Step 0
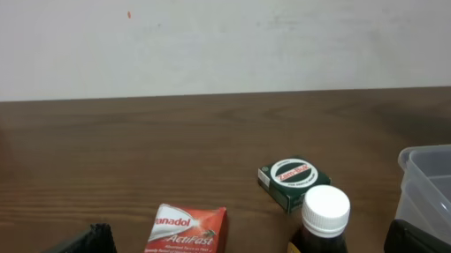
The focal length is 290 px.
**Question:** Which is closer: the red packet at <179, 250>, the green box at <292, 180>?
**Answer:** The red packet.

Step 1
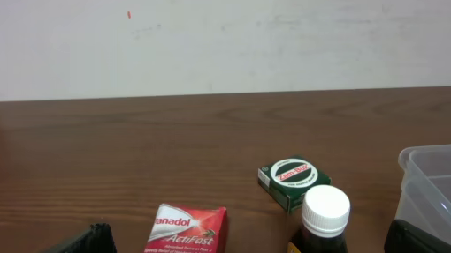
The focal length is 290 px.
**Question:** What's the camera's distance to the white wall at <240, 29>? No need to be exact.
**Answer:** 57 cm.

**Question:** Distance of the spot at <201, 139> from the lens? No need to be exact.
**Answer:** 48 cm.

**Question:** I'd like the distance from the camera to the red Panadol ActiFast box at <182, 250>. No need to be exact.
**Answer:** 24 cm.

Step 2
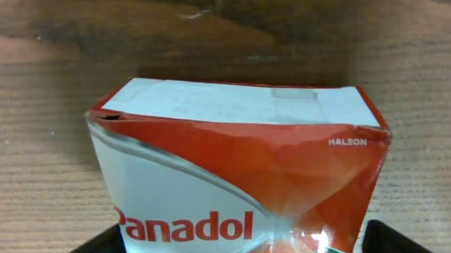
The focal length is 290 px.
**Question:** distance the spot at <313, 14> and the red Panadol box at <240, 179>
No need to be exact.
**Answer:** 5 cm.

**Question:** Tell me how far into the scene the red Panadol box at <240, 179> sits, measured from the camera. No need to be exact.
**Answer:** 7 cm.

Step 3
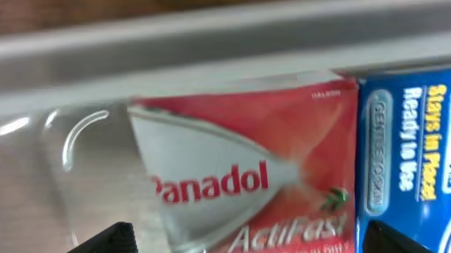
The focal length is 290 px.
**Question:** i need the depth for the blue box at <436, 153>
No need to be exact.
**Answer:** 9 cm.

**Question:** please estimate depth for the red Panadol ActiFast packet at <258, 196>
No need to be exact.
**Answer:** 9 cm.

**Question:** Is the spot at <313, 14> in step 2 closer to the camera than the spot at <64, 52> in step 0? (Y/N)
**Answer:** Y.

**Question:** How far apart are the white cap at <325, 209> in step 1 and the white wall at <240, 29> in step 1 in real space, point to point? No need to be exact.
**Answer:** 46 cm.

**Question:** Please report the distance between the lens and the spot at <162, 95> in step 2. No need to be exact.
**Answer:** 7 cm.

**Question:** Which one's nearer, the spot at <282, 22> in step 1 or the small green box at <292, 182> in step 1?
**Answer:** The small green box at <292, 182> in step 1.

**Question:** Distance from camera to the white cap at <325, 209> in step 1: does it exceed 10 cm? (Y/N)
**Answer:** Y.

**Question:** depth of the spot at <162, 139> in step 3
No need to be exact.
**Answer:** 8 cm.

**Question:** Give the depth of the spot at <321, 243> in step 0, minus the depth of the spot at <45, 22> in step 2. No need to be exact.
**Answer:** 9 cm.

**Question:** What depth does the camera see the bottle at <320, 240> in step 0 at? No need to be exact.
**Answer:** 18 cm.

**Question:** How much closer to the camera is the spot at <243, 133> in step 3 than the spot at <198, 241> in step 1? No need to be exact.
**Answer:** 17 cm.

